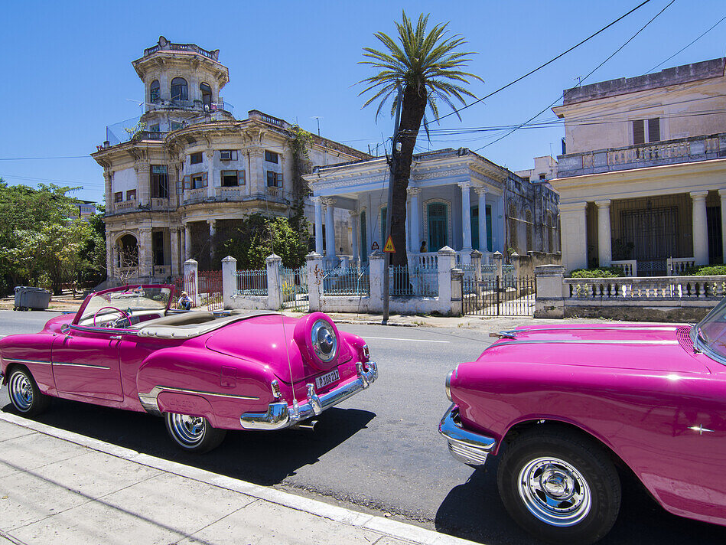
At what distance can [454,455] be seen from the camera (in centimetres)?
323

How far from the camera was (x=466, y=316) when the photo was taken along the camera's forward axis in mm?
16179

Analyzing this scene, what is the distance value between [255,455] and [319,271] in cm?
1456

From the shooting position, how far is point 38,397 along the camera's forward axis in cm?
587

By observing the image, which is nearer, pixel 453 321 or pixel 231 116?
pixel 453 321

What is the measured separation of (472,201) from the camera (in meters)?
25.3

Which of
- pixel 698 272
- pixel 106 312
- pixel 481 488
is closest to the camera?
pixel 481 488

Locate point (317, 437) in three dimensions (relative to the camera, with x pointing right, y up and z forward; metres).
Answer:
(-0.46, -1.66, 4.94)

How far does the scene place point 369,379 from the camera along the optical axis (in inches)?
199

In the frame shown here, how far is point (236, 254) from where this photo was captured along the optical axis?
28.0 m

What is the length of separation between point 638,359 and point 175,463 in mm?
3782

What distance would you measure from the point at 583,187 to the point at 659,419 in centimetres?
1738

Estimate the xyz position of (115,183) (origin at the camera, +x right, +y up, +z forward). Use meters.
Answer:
(-18.18, 6.56, 36.37)

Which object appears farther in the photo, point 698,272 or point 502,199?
point 502,199

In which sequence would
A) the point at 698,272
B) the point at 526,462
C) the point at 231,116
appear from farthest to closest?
the point at 231,116
the point at 698,272
the point at 526,462

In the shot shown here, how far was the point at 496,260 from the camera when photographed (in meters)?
20.2

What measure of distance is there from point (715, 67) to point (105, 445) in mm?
21838

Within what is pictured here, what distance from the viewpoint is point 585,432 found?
2.84 meters

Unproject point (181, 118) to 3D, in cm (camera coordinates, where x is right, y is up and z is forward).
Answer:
(-1317, 1121, 3582)

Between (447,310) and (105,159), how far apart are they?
31.0 metres

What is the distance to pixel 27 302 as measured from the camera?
26.7 m

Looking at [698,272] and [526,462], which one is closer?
[526,462]

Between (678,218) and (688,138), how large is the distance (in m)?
3.64
